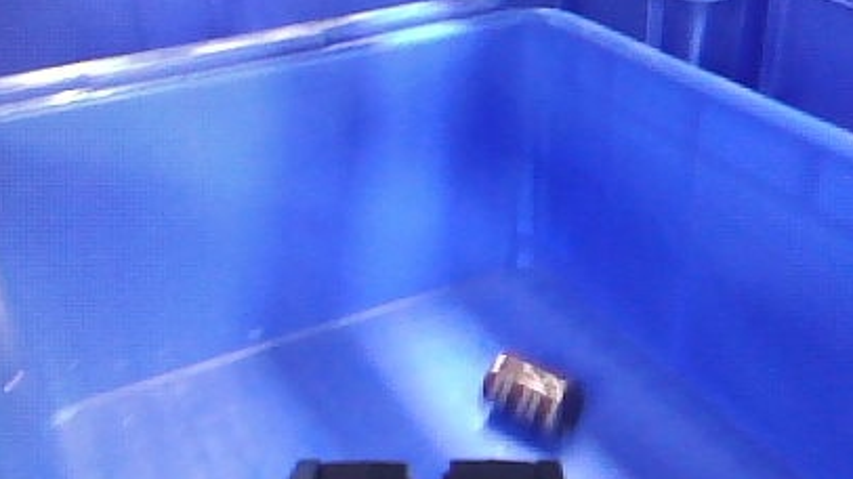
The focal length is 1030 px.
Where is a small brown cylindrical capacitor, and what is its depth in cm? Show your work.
Position in the image: (530, 396)
Opposite edges: (487, 372), (577, 418)
Size in pixels = sqrt((577 - 487)**2 + (418 - 372)**2) = 101 px
Actual size ~ 4.8 cm
Distance = focal length * actual size / size in pixels = 1030 * 4.8 / 101 = 49.0 cm
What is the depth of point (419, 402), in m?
0.52
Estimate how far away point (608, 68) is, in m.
0.52
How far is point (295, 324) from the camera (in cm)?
57.4
